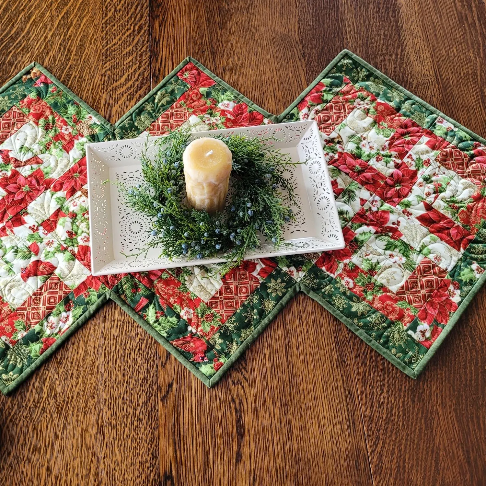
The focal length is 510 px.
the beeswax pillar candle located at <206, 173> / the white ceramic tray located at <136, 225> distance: 18.2 centimetres
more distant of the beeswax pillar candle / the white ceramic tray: The white ceramic tray
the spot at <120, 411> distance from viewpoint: 77.7 centimetres
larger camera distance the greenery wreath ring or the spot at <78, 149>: The spot at <78, 149>
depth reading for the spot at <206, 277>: 82.3 centimetres
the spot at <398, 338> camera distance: 78.6 centimetres
